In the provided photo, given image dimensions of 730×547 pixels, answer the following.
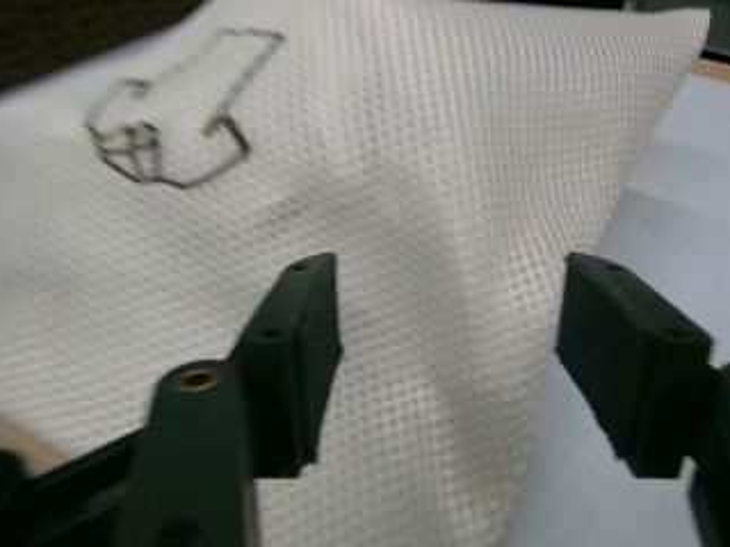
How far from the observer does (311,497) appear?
0.127 metres

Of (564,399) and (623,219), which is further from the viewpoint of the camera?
(623,219)

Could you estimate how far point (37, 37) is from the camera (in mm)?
347

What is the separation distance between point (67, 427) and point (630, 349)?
162 mm

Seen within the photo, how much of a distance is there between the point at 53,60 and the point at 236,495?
1.328ft

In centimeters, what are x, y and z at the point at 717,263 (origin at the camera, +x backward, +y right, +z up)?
(-20.7, 15.7, 0.5)

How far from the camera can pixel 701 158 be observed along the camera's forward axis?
0.271 meters

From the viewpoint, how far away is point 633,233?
22.3 centimetres

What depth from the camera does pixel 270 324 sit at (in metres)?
0.080

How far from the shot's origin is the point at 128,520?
51mm

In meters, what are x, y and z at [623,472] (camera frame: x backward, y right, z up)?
(-0.150, 0.082, -0.064)

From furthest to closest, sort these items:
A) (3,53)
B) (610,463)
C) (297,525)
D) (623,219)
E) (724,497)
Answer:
(3,53) > (623,219) > (610,463) > (297,525) > (724,497)

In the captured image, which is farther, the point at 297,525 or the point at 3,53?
the point at 3,53

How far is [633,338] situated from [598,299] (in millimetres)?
13

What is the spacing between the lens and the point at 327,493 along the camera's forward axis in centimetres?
12.7

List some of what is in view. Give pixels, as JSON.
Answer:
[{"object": "emblem", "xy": [169, 112]}]

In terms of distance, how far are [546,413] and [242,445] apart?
0.438 ft

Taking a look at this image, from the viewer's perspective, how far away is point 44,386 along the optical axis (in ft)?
0.560
